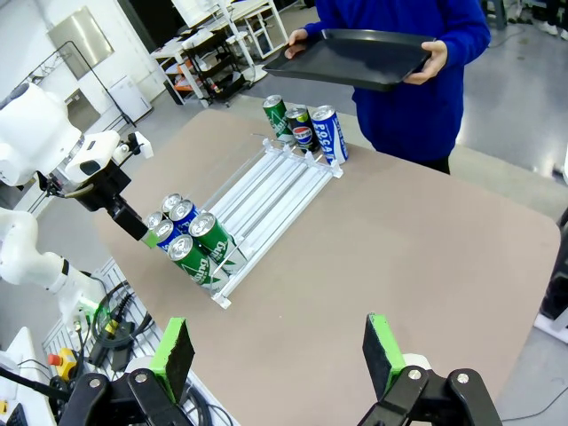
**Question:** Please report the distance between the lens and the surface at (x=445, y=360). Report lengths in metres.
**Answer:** 0.396 m

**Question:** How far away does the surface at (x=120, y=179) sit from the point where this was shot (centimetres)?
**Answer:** 45.5 cm

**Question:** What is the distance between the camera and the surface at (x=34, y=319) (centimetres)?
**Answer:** 227.1 cm

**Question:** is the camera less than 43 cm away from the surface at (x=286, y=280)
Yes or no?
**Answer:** no

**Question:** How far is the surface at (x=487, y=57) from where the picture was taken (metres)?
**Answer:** 2.198 m

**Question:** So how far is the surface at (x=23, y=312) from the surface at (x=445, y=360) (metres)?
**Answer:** 3.610 m

